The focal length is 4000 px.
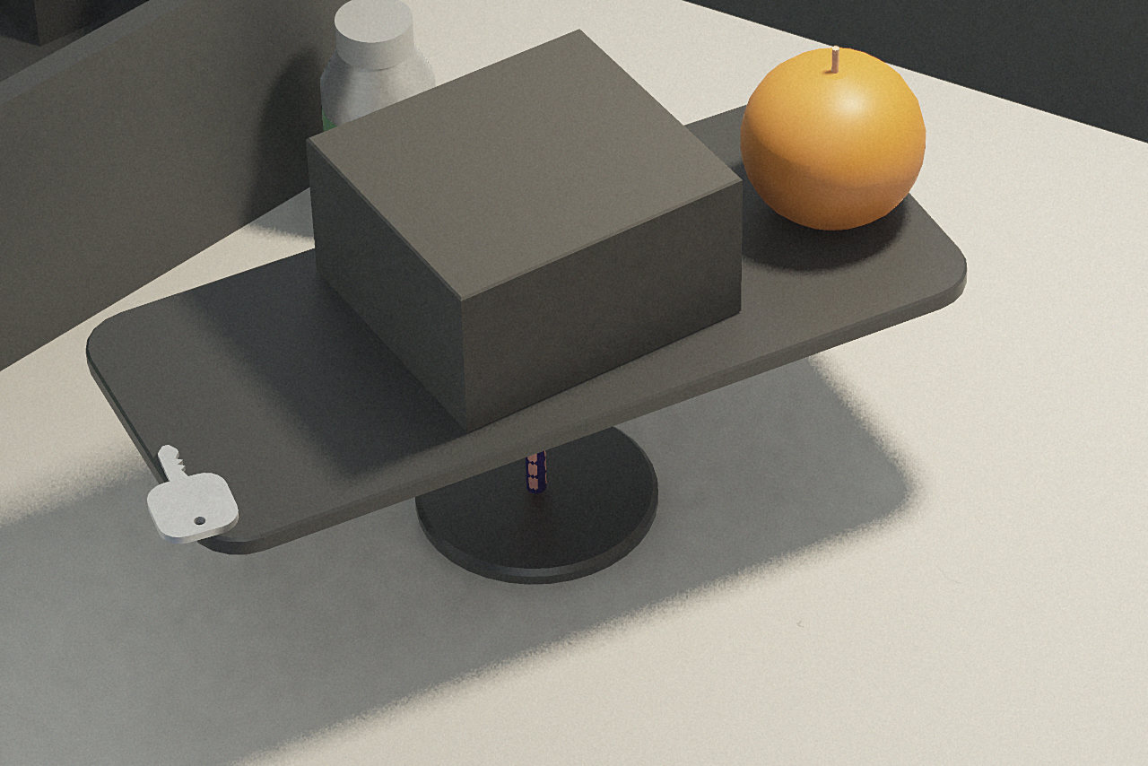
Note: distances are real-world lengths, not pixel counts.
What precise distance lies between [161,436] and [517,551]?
0.498 ft

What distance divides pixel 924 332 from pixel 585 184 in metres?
0.227

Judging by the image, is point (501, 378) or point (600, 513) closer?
point (501, 378)

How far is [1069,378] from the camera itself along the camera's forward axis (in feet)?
4.979

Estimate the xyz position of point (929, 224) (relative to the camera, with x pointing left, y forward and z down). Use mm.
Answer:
(-128, 1435, -57)

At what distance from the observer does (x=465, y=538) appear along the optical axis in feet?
4.751

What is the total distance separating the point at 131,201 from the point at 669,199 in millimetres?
275

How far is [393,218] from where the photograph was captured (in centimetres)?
134.8

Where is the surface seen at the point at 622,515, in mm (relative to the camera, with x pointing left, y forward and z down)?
(-18, 1455, 48)

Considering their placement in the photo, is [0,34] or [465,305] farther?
[0,34]

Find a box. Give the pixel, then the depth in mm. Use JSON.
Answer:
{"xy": [526, 227], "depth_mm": 1343}

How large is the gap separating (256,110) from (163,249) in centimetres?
6.6

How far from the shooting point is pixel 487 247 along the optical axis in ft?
4.383

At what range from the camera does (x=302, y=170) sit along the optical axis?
160.3 centimetres

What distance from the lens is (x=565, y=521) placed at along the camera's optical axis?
1454 mm

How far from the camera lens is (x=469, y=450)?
4.434 feet

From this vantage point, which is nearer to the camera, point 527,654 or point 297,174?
point 527,654

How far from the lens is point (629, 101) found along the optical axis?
1.393m
